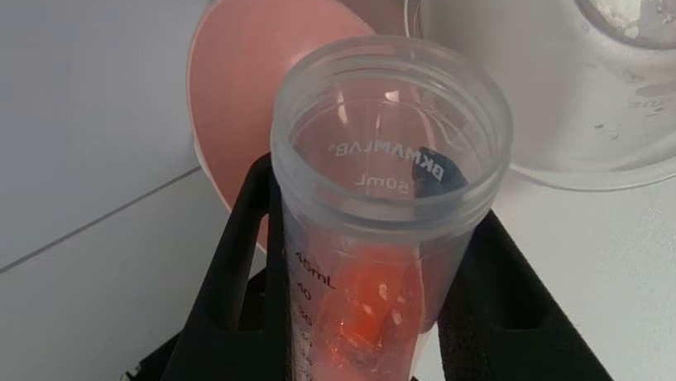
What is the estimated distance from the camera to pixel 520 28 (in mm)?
239

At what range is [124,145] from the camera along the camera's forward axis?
366 millimetres

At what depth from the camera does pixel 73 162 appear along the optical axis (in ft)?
1.10

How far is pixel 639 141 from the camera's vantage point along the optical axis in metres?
0.23

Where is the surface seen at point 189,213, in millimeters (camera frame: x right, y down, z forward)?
(-144, 22, 510)

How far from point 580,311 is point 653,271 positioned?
0.151 feet

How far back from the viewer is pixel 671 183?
22.6cm

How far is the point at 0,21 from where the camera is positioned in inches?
9.34

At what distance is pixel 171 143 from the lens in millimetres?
410

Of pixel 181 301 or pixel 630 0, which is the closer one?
pixel 630 0

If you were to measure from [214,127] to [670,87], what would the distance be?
0.21 metres

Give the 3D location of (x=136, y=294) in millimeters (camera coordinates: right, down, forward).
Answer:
(-205, 105, 532)

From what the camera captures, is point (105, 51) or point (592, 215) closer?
point (592, 215)

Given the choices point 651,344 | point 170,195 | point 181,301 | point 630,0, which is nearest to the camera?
point 630,0

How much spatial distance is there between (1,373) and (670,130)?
49.3 centimetres

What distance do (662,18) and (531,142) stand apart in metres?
0.08

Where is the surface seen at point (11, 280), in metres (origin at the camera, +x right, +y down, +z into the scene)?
(-0.228, 0.063, 0.360)

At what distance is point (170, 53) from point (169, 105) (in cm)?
4.6

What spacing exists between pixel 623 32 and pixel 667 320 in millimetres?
135

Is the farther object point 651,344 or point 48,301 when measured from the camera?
point 48,301

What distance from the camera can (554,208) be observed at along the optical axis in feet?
0.87

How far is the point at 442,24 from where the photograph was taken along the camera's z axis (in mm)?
262

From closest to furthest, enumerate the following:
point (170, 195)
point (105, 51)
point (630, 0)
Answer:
1. point (630, 0)
2. point (105, 51)
3. point (170, 195)
